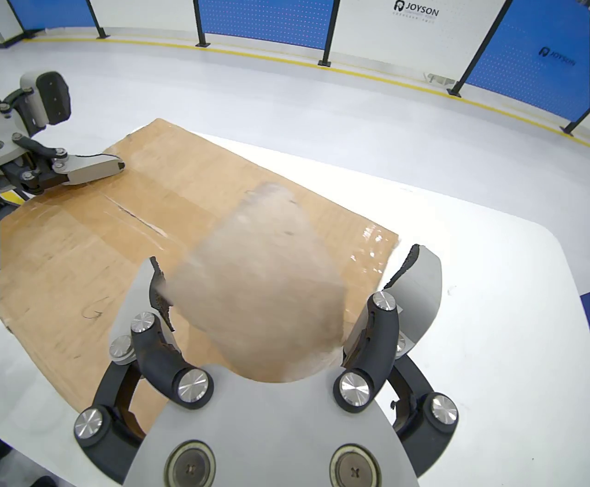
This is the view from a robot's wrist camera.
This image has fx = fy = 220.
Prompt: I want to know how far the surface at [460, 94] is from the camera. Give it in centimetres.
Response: 224.6 cm

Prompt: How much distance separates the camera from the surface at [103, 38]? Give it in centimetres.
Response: 242.4 cm

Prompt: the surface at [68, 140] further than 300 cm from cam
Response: no

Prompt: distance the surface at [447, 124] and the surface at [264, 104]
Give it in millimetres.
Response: 1650 mm

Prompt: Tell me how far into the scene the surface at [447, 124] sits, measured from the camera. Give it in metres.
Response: 1.895 m

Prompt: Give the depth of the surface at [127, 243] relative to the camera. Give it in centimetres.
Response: 33.3 cm

